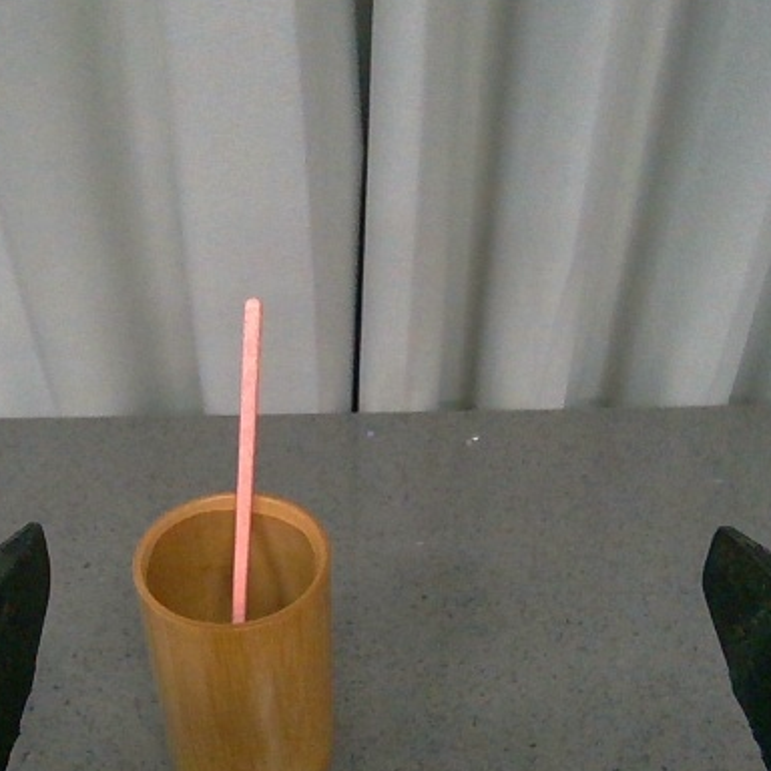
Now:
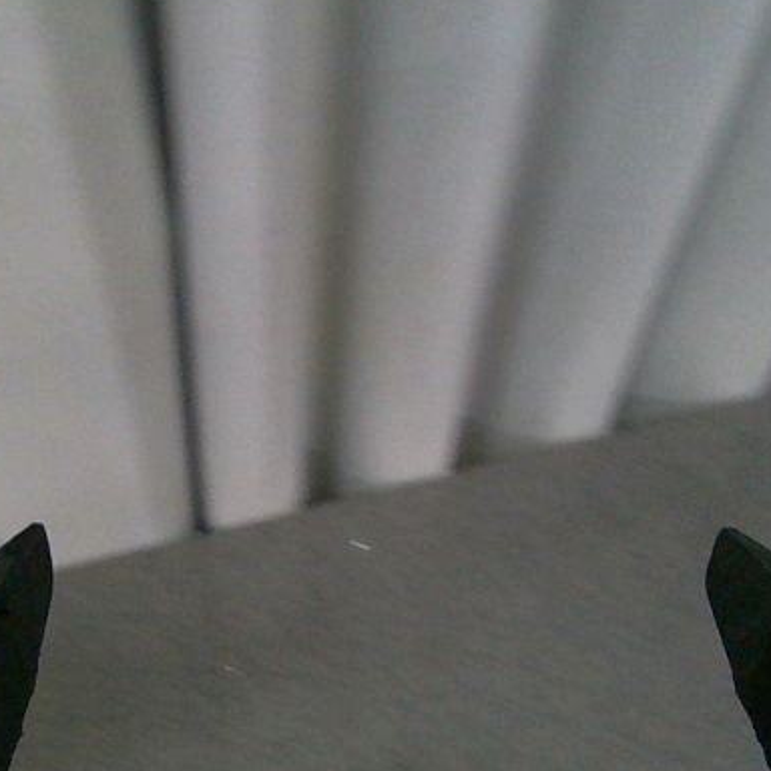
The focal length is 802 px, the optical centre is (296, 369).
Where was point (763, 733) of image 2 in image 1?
on the gripper
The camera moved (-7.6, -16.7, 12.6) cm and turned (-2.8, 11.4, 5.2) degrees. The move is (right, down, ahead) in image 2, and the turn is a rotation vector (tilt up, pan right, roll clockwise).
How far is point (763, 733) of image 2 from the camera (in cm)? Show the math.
In image 1: it moves with the camera, so can't triangulate
Depth by eye ≈ 8.9 cm
